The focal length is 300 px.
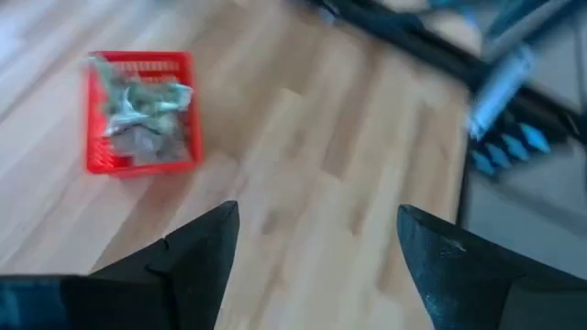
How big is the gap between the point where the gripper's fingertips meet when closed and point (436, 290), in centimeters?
4.2

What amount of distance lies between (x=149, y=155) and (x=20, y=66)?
8.14 inches

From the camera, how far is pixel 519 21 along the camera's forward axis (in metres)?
0.445

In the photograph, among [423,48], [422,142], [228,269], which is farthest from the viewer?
[423,48]

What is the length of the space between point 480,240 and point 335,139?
1.215 ft

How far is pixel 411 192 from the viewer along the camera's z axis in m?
0.445

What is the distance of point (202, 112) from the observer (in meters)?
0.403

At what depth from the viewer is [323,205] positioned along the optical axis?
400 mm

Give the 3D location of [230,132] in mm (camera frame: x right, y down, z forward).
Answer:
(-88, -48, 404)

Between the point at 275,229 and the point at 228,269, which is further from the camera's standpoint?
the point at 275,229

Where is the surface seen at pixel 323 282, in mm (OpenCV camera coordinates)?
(34, 141, 365)

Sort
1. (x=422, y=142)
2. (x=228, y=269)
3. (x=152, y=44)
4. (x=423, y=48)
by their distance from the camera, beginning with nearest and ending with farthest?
(x=228, y=269) < (x=152, y=44) < (x=422, y=142) < (x=423, y=48)

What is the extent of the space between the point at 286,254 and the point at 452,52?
0.482 meters

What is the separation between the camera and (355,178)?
0.428m

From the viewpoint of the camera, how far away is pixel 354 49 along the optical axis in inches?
20.38

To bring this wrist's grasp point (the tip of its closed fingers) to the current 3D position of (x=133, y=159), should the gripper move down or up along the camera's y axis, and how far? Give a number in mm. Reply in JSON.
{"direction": "up", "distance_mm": 28}

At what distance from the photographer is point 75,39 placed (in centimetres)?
39.1

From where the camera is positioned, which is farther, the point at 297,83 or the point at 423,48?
the point at 423,48

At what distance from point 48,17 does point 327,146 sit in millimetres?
415

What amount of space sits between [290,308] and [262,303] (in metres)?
0.033

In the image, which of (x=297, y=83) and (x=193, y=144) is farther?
(x=297, y=83)

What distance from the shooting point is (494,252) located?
0.070m

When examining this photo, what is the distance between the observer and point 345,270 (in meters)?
0.377

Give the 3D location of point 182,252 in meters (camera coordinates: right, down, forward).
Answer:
(-0.026, 0.019, 0.068)

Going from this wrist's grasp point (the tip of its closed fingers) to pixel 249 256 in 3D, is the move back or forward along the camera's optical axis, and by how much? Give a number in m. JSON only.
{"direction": "forward", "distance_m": 0.245}

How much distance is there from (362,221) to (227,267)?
1.100ft

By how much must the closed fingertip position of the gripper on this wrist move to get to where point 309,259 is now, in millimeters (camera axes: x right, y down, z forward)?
(7, 95, 261)
